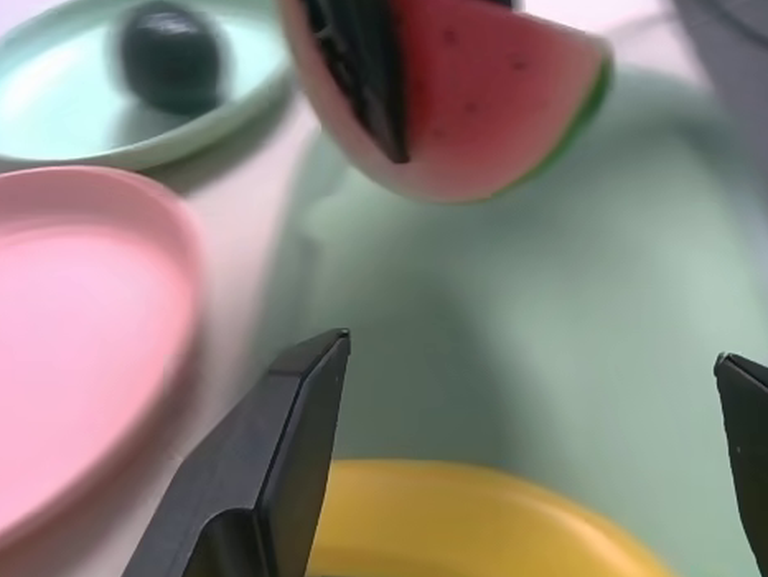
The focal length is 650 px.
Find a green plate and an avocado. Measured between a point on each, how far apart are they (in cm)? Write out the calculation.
Green plate: pixel (50, 116), depth ≈ 36.3 cm
Avocado: pixel (170, 56), depth ≈ 32.6 cm
Gap in the image plane ≈ 8.8 cm
Depth gap = 36.3 - 32.6 = 3.7 cm
Total distance = √(gap in the image plane² + depth gap²) = √(8.8² + 3.7²) = 9.5 cm
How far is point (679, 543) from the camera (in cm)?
19.1
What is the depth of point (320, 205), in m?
0.305
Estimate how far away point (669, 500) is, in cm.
19.9
